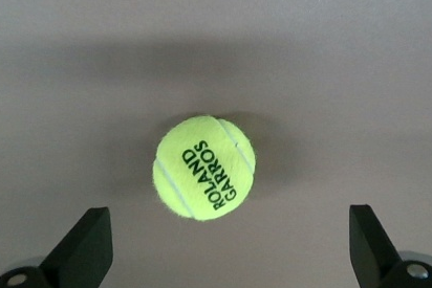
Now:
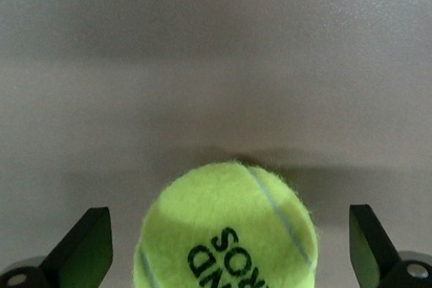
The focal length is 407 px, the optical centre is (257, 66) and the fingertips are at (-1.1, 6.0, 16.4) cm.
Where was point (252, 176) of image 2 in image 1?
[216, 120]
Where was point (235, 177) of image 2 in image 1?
[207, 120]
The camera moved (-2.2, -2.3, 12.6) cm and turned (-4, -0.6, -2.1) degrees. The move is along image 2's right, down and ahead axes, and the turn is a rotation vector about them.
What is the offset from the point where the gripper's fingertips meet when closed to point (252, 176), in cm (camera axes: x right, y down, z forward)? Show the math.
In image 1: (216, 120)
Lens distortion: small
With the camera's turn undone = (216, 120) rotated by (4, 0.6, 2.1) degrees = (219, 90)
Parallax in y = 90 - 176 = -86 px
Pixels from centre = 90 - 66 = 24 px
Depth = (focal length · move down - pixels from centre · move ahead) / parallax = (407 · (-2.3) - 24 · 12.6) / (-86) = (-936.1 - 302.4) / (-86) = -1238.5 / (-86) = 14.4 cm
Right of the camera = (x - centre x) · depth / focal length = (252 - 257) · 14.4 / 407 = -0.2 cm
Down from the camera = (y - centre y) · depth / focal length = (176 - 66) · 14.4 / 407 = 3.9 cm
Offset = (right, down, depth) - fingertips = (-0.2, 3.9, 14.4) - (-1.1, 6.0, 16.4) = (0.9, -2.1, -2.0) cm
Between the fingers? no
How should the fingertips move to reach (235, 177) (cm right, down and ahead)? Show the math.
In image 1: (207, 120)
Lens distortion: small
With the camera's turn undone = (207, 120) rotated by (4, 0.6, 2.1) degrees = (210, 89)
Parallax in y = 89 - 177 = -88 px
Pixels from centre = 89 - 66 = 23 px
Depth = (focal length · move down - pixels from centre · move ahead) / parallax = (407 · (-2.3) - 23 · 12.6) / (-88) = (-936.1 - 289.8) / (-88) = -1225.9 / (-88) = 13.9 cm
Right of the camera = (x - centre x) · depth / focal length = (235 - 257) · 13.9 / 407 = -0.8 cm
Down from the camera = (y - centre y) · depth / focal length = (177 - 66) · 13.9 / 407 = 3.8 cm
Offset = (right, down, depth) - fingertips = (-0.8, 3.8, 13.9) - (-1.1, 6.0, 16.4) = (0.3, -2.2, -2.5) cm
Between the fingers? no
